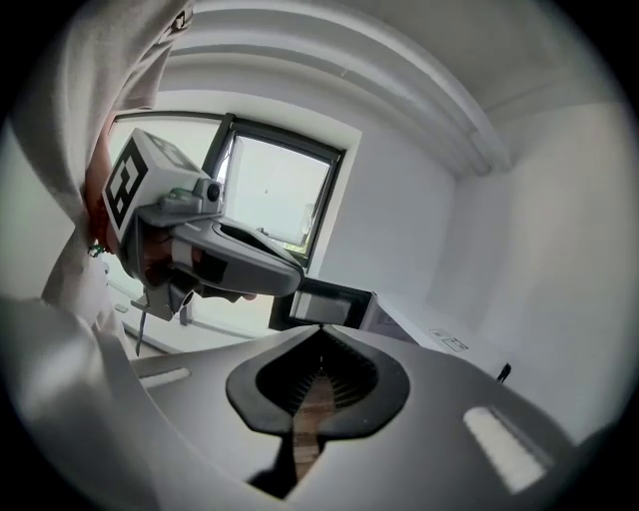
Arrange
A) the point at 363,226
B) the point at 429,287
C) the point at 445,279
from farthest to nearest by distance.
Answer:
the point at 429,287, the point at 445,279, the point at 363,226

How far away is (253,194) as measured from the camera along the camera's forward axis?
1.095 metres

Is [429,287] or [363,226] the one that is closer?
[363,226]

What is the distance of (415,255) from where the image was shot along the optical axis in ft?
3.310

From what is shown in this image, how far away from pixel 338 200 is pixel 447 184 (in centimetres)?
102.7

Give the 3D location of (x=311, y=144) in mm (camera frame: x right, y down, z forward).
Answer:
(-69, -805, 975)

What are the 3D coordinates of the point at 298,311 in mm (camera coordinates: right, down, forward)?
(-83, 222, 539)

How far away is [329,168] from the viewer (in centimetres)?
107.7

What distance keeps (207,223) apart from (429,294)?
1478 mm

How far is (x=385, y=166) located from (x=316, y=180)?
0.547 meters

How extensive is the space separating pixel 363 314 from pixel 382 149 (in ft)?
3.234

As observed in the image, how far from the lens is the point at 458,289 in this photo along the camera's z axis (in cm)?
85.4

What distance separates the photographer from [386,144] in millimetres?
826

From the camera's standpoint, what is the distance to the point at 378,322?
0.579 m

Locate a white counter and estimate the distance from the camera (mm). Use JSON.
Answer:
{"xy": [418, 333], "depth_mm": 290}

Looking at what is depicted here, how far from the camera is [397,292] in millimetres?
1028

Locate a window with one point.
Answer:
(271,195)

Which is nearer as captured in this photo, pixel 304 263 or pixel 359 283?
pixel 359 283

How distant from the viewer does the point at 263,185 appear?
109.1cm

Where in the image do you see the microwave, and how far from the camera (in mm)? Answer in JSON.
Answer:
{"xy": [320, 303], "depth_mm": 541}
